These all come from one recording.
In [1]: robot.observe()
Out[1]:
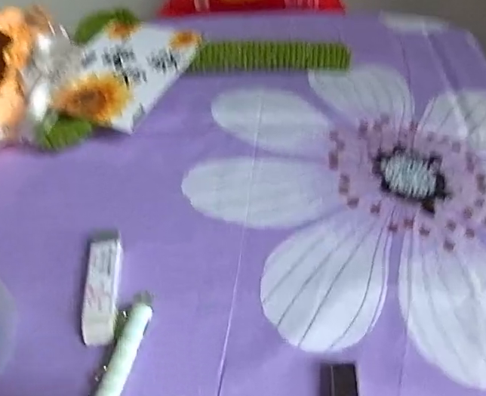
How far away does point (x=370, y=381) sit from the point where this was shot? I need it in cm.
About 18.7cm

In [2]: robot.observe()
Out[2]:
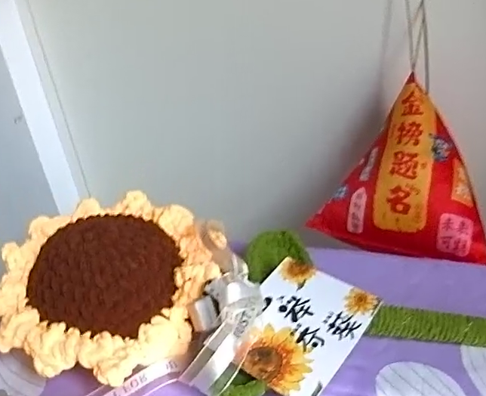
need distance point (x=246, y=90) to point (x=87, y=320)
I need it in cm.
About 38.8cm

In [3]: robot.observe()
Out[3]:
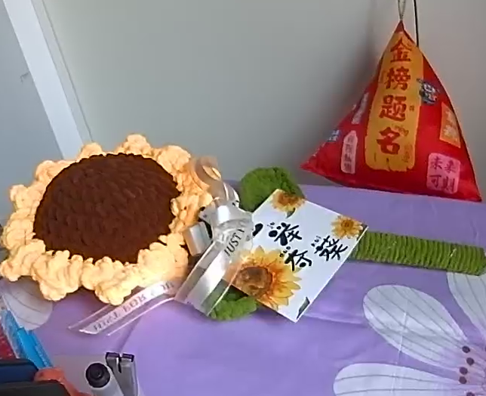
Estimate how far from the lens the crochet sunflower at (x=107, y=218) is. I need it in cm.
About 35.9cm

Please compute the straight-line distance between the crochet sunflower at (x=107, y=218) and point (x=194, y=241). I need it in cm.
About 7.1cm

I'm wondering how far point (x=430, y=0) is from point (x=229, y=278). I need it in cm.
About 44.8cm

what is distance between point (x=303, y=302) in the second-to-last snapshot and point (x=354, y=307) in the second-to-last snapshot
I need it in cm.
About 4.0cm

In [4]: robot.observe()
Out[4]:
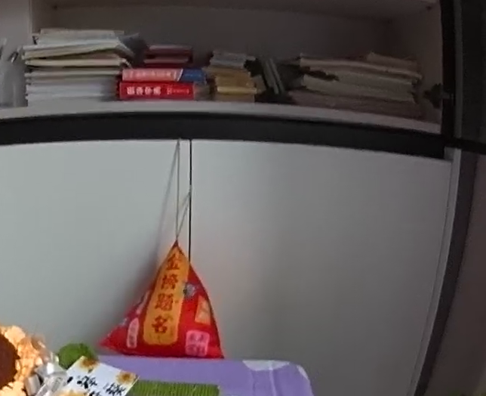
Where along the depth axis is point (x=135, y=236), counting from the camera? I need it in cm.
About 82.9cm

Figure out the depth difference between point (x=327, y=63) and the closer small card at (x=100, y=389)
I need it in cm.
About 42.7cm

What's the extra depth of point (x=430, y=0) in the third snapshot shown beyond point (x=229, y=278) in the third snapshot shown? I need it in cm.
About 19.6cm

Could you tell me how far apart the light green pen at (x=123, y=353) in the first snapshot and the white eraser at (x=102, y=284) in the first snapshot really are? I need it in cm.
About 3.8cm

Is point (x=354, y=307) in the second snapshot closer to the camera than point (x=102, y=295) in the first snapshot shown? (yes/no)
No

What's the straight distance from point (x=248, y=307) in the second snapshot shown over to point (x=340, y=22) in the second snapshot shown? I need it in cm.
About 38.5cm

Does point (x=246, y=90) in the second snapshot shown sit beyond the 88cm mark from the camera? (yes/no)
No

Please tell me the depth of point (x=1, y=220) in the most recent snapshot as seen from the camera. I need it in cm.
About 78.8cm

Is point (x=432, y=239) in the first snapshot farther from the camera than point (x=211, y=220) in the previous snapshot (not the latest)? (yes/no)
No

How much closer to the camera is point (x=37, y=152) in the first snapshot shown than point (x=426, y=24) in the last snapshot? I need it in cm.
60.0cm

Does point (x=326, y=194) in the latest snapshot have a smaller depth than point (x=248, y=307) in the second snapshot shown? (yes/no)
No

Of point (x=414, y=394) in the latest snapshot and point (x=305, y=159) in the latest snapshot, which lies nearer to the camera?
Point (x=305, y=159) in the latest snapshot

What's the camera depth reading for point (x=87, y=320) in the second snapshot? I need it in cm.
About 32.1cm

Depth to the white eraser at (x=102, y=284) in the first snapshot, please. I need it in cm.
About 21.8cm

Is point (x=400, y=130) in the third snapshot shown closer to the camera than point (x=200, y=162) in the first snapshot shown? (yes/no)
No

